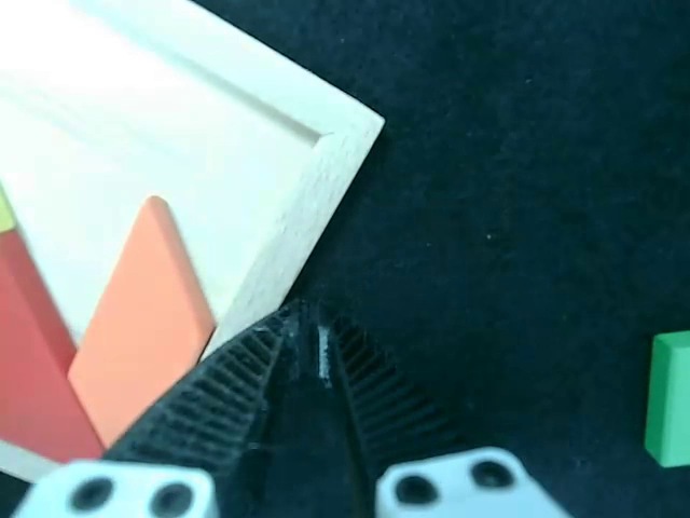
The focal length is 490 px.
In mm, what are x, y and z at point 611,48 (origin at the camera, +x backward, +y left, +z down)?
(-104, -58, -43)

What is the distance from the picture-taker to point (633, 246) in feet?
0.383

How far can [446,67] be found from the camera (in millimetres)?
105

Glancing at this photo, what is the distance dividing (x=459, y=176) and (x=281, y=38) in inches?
1.92

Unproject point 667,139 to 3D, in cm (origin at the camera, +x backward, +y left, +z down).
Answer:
(-11.0, -7.4, -2.5)

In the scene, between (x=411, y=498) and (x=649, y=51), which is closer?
(x=411, y=498)

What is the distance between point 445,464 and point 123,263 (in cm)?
8.2

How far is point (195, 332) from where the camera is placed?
4.64 inches

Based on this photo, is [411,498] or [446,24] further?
[446,24]

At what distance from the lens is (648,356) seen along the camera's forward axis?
12.5cm

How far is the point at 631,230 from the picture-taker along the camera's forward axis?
11.6 centimetres

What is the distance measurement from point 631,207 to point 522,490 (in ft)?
0.238

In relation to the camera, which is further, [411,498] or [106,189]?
[106,189]

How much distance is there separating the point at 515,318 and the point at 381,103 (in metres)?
0.062

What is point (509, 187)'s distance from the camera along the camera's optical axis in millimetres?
112

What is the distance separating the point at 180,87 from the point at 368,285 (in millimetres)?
61

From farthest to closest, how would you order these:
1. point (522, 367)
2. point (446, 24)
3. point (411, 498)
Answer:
point (522, 367) > point (446, 24) > point (411, 498)

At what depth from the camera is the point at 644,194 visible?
113 mm

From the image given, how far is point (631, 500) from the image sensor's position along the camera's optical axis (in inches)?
5.42

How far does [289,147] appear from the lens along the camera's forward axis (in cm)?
10.8

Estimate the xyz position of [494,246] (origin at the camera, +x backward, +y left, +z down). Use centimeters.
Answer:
(-11.6, -3.7, -0.1)

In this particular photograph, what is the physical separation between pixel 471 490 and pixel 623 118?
8.5 cm

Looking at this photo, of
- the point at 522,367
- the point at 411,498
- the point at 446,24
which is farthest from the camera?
the point at 522,367
